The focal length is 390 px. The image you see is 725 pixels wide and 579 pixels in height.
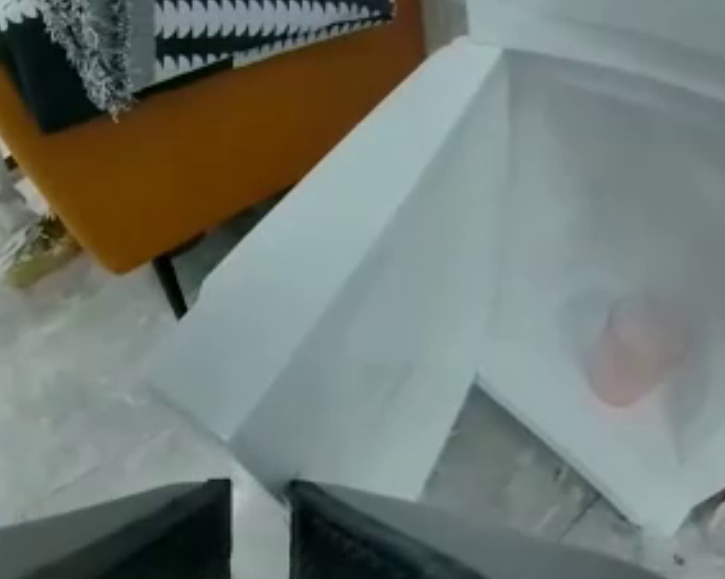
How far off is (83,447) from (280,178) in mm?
550

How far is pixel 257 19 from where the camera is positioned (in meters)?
0.399

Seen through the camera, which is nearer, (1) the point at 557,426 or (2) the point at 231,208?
(1) the point at 557,426

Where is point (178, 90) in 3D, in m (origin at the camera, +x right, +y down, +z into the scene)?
(-0.226, -0.259, 0.423)

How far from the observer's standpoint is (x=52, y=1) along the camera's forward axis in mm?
269

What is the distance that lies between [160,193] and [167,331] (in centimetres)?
27.1

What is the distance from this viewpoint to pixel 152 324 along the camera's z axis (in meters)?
0.656

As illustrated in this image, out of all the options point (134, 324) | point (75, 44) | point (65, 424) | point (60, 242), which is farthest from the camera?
point (60, 242)

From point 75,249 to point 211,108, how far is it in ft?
2.406

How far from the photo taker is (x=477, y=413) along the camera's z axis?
1.538 feet

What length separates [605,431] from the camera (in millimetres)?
405

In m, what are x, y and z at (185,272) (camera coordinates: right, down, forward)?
(-0.362, -0.035, 0.738)

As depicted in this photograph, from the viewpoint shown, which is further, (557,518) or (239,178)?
(239,178)

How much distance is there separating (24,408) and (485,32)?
0.877 meters

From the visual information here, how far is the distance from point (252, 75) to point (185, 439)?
0.525m

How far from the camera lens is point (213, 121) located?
0.481m

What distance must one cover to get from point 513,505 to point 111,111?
63.6 cm

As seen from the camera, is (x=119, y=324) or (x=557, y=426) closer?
(x=557, y=426)

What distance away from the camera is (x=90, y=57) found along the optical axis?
31.3cm

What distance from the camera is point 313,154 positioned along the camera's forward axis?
626 mm

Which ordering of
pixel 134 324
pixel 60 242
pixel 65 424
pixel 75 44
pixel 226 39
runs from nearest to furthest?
1. pixel 75 44
2. pixel 226 39
3. pixel 65 424
4. pixel 134 324
5. pixel 60 242

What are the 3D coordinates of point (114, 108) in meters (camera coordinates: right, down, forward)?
(-0.276, -0.213, 0.357)

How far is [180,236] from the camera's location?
1.816 ft
